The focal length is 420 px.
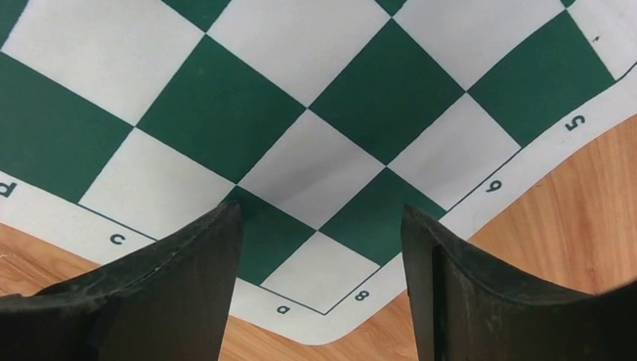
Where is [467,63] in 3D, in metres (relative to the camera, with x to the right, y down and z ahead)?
(0.047, -0.037, 0.129)

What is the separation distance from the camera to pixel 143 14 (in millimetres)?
110

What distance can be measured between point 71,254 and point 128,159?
48 millimetres

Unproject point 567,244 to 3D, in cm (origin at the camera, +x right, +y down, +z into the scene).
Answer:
(11.5, 2.9, 18.9)

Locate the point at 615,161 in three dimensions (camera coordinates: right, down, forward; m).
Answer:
(0.120, -0.007, 0.163)

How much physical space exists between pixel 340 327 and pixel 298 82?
12.6 centimetres

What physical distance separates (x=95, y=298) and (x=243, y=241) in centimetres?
9.2

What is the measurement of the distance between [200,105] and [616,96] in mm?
144

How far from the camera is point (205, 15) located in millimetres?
111

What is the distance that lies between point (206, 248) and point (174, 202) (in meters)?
0.039

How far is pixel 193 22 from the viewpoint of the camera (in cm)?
11.2

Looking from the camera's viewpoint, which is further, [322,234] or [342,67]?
[322,234]

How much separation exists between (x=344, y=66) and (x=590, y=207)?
5.16 inches

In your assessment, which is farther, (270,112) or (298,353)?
(298,353)

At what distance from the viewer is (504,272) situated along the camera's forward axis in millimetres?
82

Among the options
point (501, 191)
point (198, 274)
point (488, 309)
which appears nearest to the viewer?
point (488, 309)

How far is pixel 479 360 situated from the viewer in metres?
0.068

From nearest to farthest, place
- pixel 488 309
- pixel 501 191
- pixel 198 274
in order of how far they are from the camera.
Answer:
pixel 488 309, pixel 198 274, pixel 501 191

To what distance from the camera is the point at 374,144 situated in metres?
0.143

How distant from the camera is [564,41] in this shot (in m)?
0.129

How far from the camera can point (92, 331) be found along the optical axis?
0.206 ft

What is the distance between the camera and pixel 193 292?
104 mm

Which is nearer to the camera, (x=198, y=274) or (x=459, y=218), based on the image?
(x=198, y=274)
